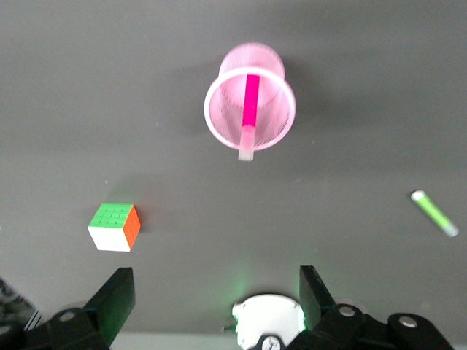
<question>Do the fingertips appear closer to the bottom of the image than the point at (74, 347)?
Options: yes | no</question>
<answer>no</answer>
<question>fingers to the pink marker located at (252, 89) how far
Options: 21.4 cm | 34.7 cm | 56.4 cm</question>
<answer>21.4 cm</answer>
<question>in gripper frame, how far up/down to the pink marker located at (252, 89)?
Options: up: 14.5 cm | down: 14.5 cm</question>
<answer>up: 14.5 cm</answer>
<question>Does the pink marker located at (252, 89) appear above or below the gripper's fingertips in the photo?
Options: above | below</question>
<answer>above</answer>
